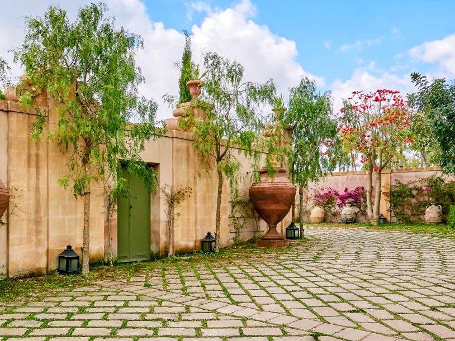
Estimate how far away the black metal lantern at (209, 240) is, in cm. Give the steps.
Endpoints: (208, 231), (208, 252)
Actual size ≈ 39.9 cm
Size in pixels = 252 − 231 = 21 px
Focal length ≈ 420 px
Distance from the camera = focal length × actual size ÷ size in pixels = 420 × 39.9 ÷ 21 = 798.0 cm
